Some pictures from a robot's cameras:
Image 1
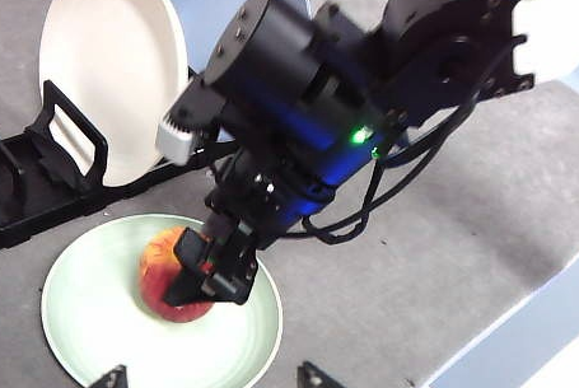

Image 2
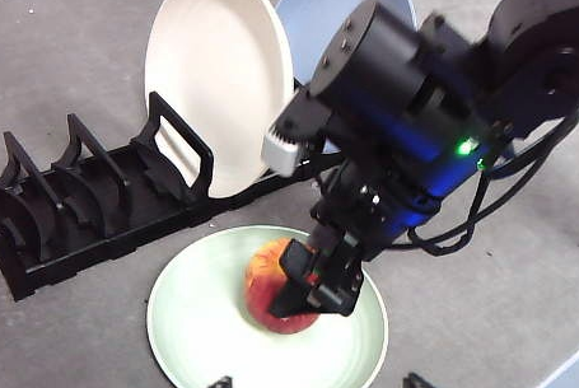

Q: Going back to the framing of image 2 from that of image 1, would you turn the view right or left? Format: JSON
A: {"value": "left"}
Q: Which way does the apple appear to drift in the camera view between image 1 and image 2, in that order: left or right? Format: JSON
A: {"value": "right"}
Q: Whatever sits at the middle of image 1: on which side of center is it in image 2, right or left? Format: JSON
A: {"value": "right"}
